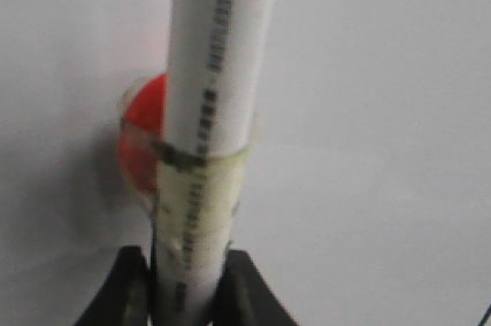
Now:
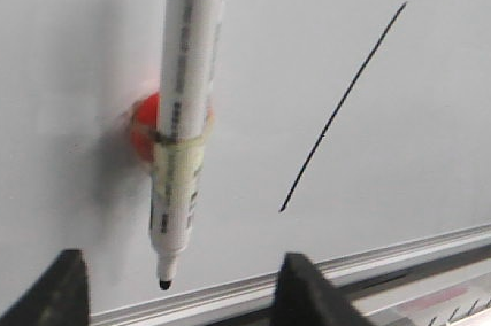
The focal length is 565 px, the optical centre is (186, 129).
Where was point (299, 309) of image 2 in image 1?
on the gripper
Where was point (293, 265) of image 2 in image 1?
on the gripper
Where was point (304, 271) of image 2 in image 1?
on the gripper
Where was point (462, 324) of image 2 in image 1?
out of view
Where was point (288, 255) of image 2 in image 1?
on the gripper
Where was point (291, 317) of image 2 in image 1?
on the gripper
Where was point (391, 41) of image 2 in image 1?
out of view
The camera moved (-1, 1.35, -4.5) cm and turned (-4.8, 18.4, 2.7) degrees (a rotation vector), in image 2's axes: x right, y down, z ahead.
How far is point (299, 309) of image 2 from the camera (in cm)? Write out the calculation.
Same point in image 1: it moves with the camera, so can't triangulate
Depth by eye ≈ 9.4 cm
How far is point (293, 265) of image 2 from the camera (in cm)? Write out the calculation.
Same point in image 1: it moves with the camera, so can't triangulate
Depth by eye ≈ 10.4 cm
